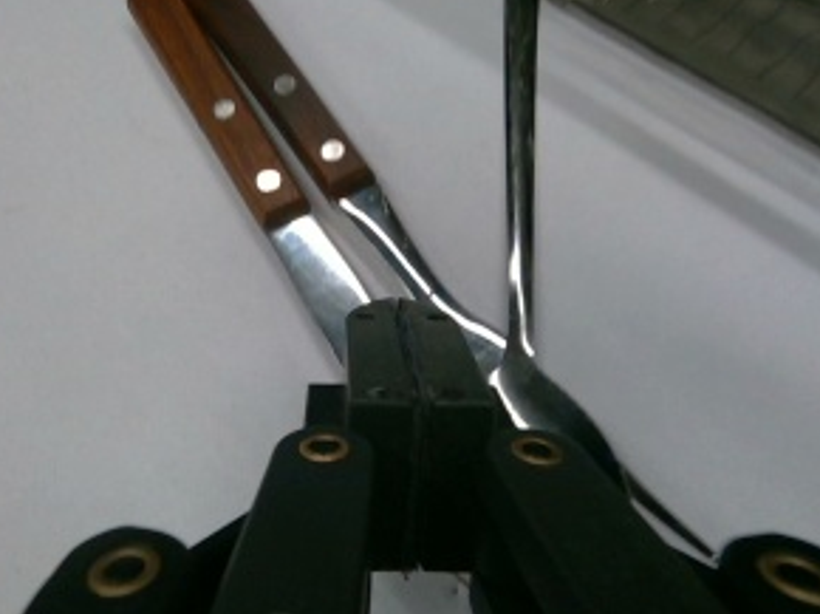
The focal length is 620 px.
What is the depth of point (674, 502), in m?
0.119
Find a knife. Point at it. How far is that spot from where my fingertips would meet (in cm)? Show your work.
Where the fingertips would meet: at (382, 339), depth ~ 11.2 cm
Knife: at (332, 290), depth ~ 14.2 cm
Forward = object depth - fingertip depth = 14.2 - 11.2 = 3.0 cm
Right of the fingertips ~ -0.9 cm
Down from the fingertips ~ -1.0 cm
Total distance = sqrt(forward**2 + right**2 + down**2) = sqrt(3.0**2 + (-0.9)**2 + (-1.0)**2) = 3.3 cm
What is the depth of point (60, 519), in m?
0.126
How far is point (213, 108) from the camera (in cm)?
16.2
